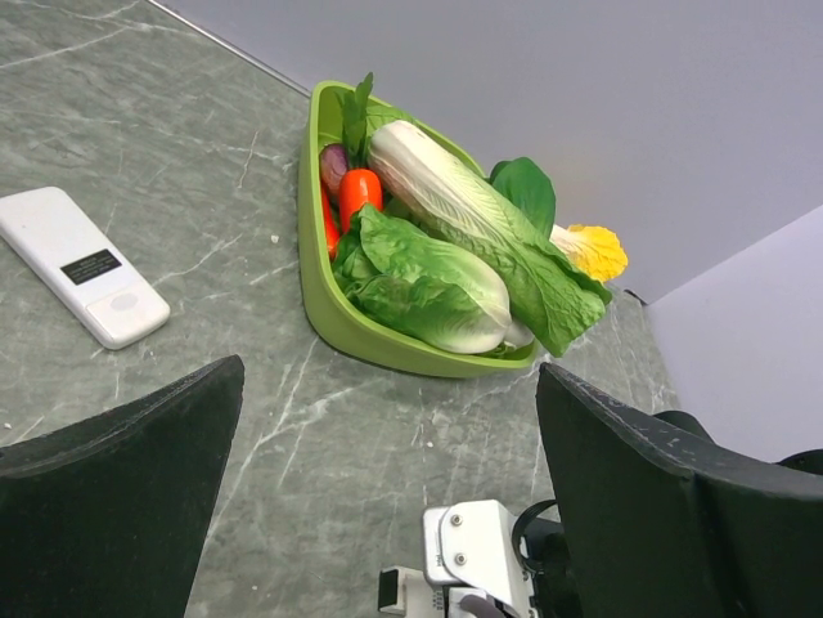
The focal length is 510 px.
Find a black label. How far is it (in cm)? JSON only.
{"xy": [81, 271], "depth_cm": 35.7}
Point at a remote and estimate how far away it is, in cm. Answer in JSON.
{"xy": [44, 225], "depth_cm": 35.8}
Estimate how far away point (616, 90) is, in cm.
70.6
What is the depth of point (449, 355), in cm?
45.5
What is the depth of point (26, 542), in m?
0.065
